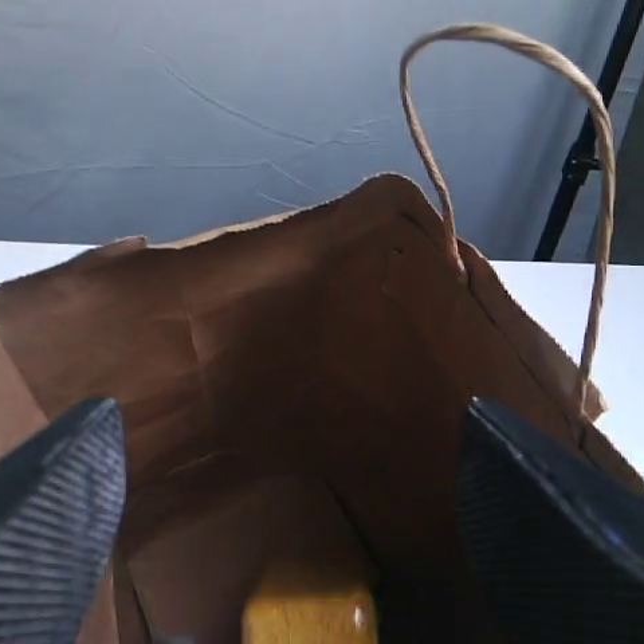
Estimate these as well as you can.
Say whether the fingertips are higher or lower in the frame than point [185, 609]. higher
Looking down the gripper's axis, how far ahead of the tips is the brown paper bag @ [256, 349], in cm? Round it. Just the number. 21
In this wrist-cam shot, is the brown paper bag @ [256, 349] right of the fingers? no
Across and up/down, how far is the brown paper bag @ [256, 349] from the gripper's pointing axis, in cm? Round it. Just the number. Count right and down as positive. -1, 7
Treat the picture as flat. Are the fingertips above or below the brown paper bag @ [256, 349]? below
